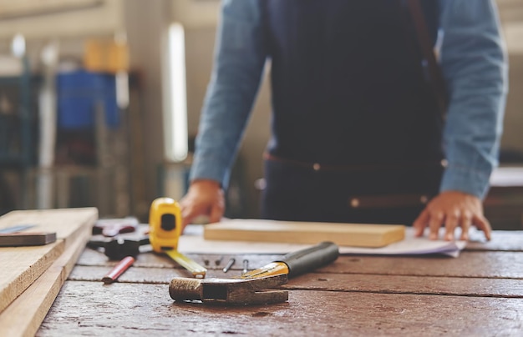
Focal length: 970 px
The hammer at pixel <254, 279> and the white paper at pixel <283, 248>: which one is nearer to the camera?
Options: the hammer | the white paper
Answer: the hammer
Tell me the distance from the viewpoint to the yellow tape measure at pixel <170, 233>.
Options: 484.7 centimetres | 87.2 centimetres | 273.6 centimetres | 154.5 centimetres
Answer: 154.5 centimetres
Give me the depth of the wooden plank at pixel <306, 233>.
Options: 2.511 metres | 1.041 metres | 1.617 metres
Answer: 1.617 metres
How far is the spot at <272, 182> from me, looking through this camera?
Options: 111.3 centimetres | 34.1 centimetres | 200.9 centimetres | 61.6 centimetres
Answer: 200.9 centimetres
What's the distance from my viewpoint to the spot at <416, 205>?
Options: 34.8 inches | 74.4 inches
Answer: 74.4 inches
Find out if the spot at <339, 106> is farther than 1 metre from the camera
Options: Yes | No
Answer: Yes
